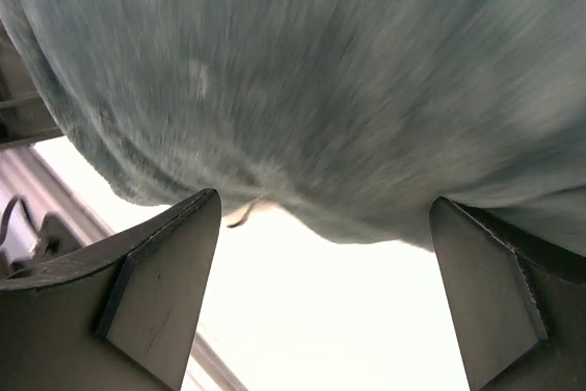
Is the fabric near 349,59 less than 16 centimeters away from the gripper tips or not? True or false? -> true
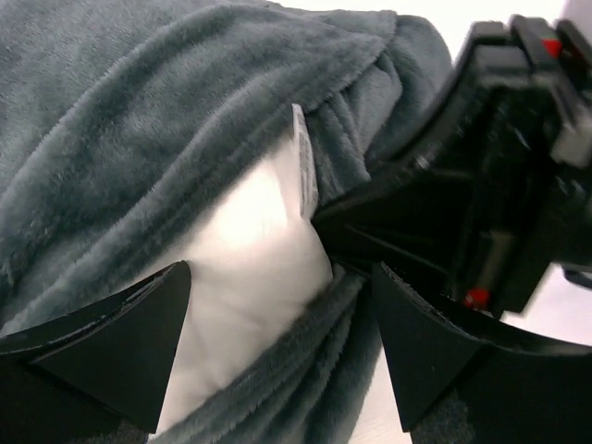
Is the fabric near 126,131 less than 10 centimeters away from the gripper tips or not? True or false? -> true
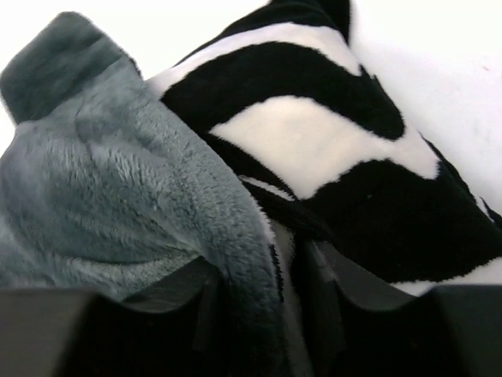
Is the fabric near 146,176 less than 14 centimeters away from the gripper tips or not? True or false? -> true
